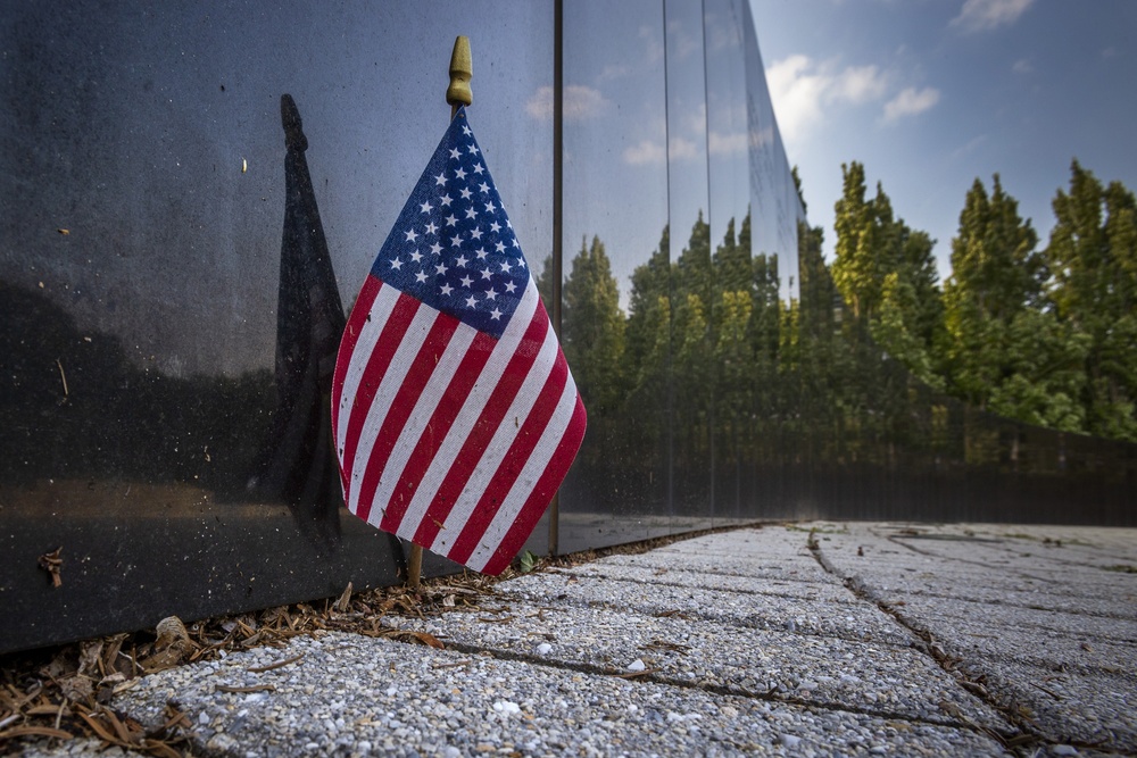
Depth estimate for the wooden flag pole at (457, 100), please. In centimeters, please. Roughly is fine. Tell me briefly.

The depth of the wooden flag pole at (457, 100) is 51 cm.

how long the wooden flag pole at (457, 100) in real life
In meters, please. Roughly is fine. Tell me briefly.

The length of the wooden flag pole at (457, 100) is about 0.36 m.

